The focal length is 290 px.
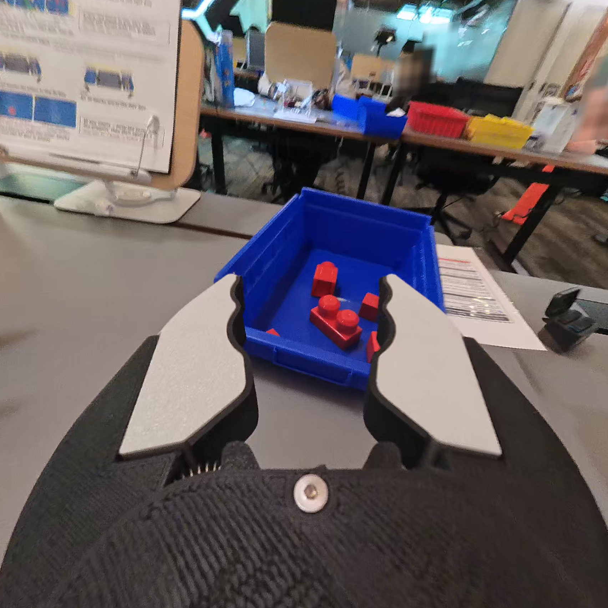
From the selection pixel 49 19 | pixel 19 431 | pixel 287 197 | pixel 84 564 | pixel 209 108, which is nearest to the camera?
pixel 84 564

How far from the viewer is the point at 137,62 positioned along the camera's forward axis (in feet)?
1.333

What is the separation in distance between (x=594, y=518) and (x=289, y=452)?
0.238 metres

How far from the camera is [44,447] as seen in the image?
0.243 m

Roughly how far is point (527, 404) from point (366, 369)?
206 mm

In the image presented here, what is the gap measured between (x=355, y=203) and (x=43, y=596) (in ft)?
1.569

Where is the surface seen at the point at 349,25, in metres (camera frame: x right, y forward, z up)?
(0.765, 4.504, 4.561)

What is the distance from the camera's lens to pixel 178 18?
1.283ft

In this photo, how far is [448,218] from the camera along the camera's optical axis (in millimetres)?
2261

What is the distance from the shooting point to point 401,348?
8.5cm

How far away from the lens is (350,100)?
5.280 feet

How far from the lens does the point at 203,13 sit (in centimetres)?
117.6

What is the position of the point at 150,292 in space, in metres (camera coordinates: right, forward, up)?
(-0.205, 0.393, 0.016)

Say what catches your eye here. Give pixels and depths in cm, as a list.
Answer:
- blue bin (339, 221): 48.1 cm
- stand (76, 61): 40.9 cm

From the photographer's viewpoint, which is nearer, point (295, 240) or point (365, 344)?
point (365, 344)

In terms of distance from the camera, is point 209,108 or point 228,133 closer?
point 209,108

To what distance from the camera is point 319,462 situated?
0.256 meters

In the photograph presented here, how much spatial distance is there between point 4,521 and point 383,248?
504mm
